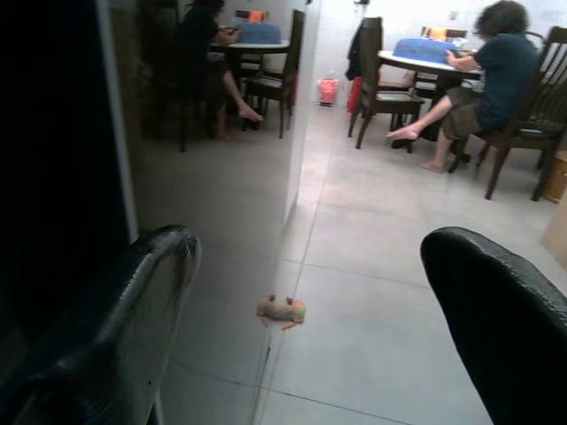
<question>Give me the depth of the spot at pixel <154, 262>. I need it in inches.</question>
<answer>2.9 in or so.</answer>
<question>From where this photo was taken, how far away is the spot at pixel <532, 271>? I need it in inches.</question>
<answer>I'd say 2.8 in.</answer>
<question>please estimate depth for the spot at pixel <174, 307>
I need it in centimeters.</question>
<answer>It's about 8.3 cm away.</answer>
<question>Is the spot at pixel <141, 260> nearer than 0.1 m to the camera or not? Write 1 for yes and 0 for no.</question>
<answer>1</answer>
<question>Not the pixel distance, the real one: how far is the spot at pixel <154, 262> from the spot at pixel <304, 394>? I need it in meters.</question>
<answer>0.972 m or so.</answer>
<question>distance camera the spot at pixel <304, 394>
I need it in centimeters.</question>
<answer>Approximately 92.2 cm.</answer>
